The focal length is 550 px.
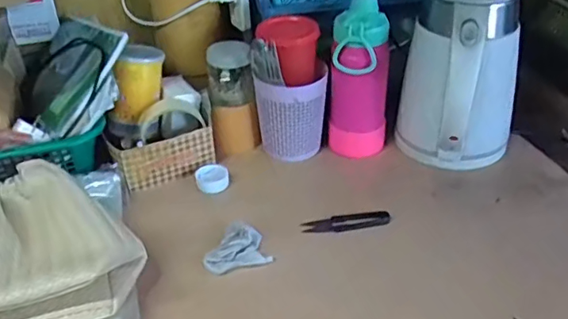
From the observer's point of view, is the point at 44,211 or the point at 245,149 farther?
the point at 245,149

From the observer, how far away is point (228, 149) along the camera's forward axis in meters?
0.773

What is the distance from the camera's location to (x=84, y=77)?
2.300ft

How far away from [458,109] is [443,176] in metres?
0.091

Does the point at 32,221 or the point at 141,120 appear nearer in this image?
the point at 32,221

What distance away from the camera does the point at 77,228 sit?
1.749 ft

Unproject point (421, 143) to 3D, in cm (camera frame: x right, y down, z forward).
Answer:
(18.7, -2.2, 74.9)

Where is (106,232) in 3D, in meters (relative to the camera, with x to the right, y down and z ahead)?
(-0.167, 0.068, 0.520)

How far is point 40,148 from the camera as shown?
0.664 meters

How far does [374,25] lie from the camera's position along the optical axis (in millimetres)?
664

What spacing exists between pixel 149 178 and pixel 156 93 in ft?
0.402

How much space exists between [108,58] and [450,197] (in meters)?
0.465

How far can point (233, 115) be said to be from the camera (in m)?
0.757

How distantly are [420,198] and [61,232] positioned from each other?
427mm

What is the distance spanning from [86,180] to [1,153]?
0.100 m

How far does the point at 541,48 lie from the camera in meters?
0.979

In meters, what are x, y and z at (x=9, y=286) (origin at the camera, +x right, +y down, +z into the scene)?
(-0.232, 0.107, 0.468)

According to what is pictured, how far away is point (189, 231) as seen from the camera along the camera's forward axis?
2.066ft

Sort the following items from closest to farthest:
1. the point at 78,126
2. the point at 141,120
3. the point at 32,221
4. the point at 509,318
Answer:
1. the point at 509,318
2. the point at 32,221
3. the point at 78,126
4. the point at 141,120

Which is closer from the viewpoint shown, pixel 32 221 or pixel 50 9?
pixel 32 221

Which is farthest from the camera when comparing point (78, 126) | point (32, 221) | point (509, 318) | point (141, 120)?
point (141, 120)

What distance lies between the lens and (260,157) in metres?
0.775

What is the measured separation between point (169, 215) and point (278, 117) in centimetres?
18.9
